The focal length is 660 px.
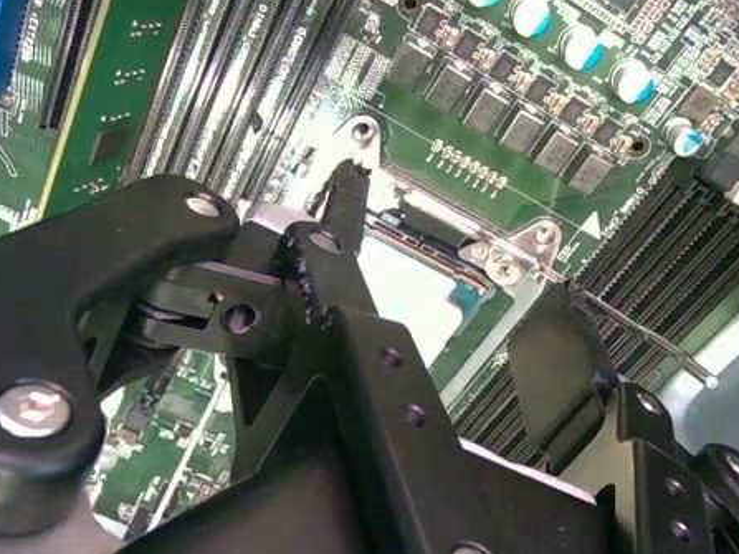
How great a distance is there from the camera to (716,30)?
145 mm

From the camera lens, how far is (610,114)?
0.517 ft

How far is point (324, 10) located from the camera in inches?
5.99

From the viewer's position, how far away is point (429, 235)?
0.178 meters

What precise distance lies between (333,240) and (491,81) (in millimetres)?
67

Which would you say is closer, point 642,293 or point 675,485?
point 675,485

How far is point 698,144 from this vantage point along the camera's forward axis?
0.150m

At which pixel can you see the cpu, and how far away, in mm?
(412,273), 179 mm

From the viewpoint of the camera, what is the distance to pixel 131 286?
0.086 m

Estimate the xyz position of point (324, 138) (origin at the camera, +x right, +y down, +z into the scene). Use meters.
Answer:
(-0.011, -0.035, 0.168)

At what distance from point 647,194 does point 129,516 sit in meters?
0.221

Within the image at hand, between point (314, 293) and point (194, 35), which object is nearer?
point (314, 293)

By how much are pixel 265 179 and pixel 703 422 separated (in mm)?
141

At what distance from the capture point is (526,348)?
0.476 ft

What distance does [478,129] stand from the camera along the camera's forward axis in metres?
0.158

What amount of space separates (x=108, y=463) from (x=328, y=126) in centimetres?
15.6

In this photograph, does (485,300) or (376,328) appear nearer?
(376,328)

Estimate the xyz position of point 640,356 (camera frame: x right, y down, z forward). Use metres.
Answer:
(0.081, 0.024, 0.191)
